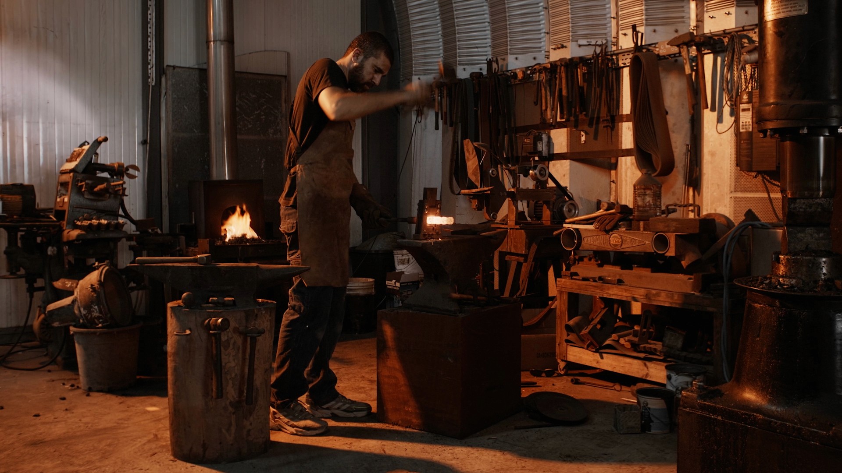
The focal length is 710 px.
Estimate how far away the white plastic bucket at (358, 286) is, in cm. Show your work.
Opposite edges: (346, 286), (374, 286)
Actual size parallel to the image plane ≈ 23.9 cm
Size in the image = 374 − 346 = 28 px
Distance from the camera = focal length × actual size ÷ size in the image = 710 × 23.9 ÷ 28 = 606.0 cm
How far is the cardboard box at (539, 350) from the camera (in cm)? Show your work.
Opposite edges: (539, 333), (539, 369)
Actual size parallel to the image plane ≈ 23.2 cm
Size in the image = 369 − 333 = 36 px
Distance from the camera = focal length × actual size ÷ size in the image = 710 × 23.2 ÷ 36 = 457.6 cm
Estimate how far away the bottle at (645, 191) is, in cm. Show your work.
Opposite edges: (646, 169), (646, 220)
Actual size parallel to the image plane ≈ 30.5 cm
Size in the image = 220 − 169 = 51 px
Distance from the camera = focal length × actual size ÷ size in the image = 710 × 30.5 ÷ 51 = 424.6 cm
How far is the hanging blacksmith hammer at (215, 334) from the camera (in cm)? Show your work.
Opposite edges: (216, 317), (216, 398)
Actual size parallel to the image plane ≈ 32.6 cm
Size in the image = 398 − 317 = 81 px
Distance from the camera = focal length × actual size ÷ size in the image = 710 × 32.6 ÷ 81 = 285.8 cm
